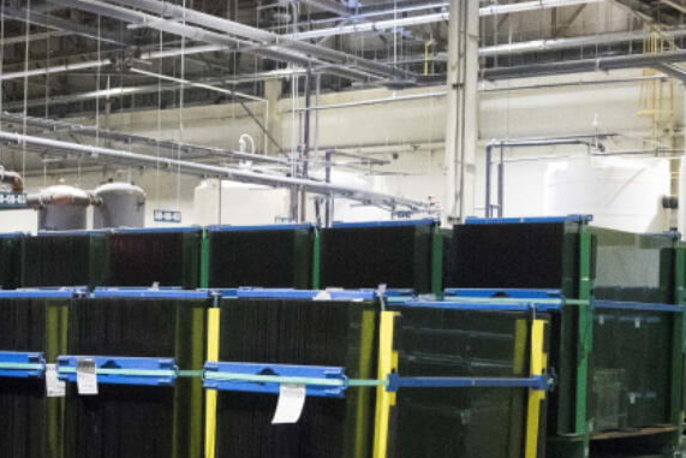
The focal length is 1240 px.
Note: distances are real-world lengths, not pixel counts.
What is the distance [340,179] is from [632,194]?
5.95 meters

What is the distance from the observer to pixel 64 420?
5.84 metres

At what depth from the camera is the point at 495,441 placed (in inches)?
224

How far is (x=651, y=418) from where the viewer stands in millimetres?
7153

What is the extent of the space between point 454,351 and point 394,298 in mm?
487

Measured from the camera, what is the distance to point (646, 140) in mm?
22323

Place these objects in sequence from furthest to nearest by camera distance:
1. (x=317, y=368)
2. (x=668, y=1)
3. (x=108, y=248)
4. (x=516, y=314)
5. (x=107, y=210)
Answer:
(x=668, y=1), (x=107, y=210), (x=108, y=248), (x=516, y=314), (x=317, y=368)

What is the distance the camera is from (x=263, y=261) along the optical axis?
687 cm

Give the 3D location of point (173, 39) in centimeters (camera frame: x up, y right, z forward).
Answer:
(329, -295, 2207)

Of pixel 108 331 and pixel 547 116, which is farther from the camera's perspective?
pixel 547 116

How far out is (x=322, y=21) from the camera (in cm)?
1954

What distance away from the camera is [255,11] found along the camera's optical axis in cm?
2260

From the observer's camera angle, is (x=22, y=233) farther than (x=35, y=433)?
Yes

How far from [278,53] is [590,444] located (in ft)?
34.7

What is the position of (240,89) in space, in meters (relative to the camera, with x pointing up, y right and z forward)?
(2.97, -2.18, 27.04)

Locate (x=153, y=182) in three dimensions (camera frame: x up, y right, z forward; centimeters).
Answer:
(104, -427, 2831)

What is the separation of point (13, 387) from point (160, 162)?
511 inches

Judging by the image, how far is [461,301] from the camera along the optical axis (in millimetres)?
5840

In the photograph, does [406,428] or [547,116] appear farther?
[547,116]

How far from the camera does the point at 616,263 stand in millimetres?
6764

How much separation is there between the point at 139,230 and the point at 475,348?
2.49m

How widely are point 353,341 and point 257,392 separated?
1.67 ft

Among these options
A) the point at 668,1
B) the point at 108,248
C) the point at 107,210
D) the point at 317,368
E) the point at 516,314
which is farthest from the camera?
the point at 668,1
